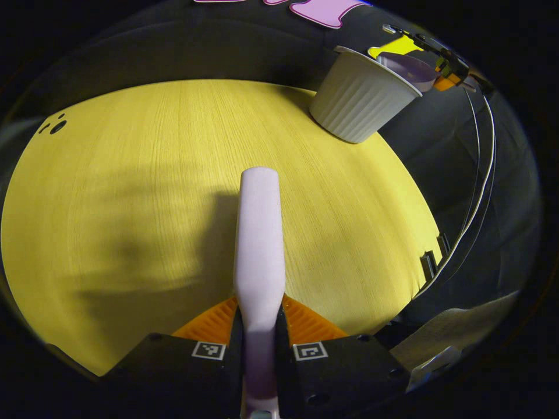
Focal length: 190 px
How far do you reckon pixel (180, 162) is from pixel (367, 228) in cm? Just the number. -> 33.5
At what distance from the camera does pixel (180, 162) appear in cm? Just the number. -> 22.1
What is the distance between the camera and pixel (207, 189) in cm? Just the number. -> 22.3
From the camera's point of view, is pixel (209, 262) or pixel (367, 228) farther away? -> pixel (367, 228)
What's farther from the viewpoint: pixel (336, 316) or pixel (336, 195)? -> pixel (336, 195)
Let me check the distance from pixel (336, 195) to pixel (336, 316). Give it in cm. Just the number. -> 22.5
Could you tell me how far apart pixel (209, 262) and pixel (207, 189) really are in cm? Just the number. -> 10.4
